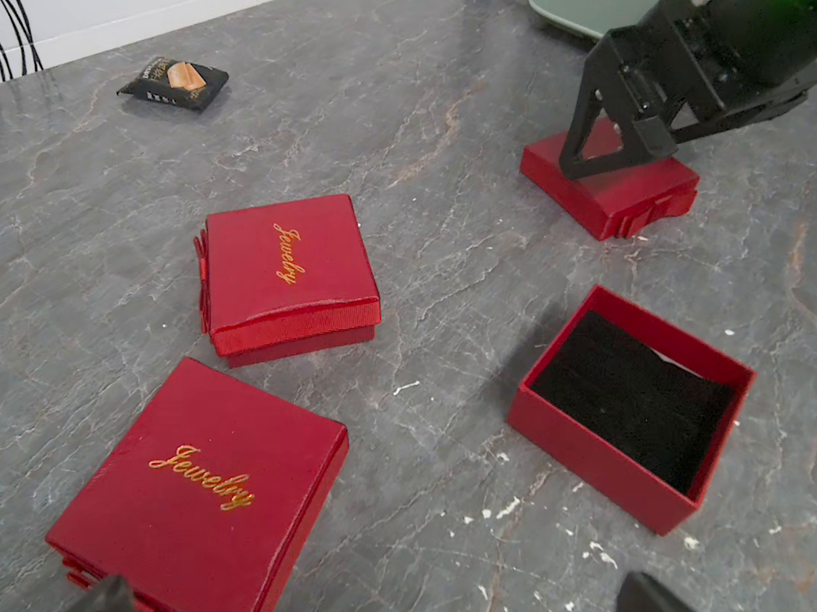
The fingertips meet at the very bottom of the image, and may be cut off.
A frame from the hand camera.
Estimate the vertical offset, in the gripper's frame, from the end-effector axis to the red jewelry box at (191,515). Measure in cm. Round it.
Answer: 7 cm down.
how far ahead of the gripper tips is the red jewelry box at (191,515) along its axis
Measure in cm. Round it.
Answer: 8 cm.
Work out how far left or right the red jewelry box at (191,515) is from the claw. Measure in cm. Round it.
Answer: 7 cm to the left.
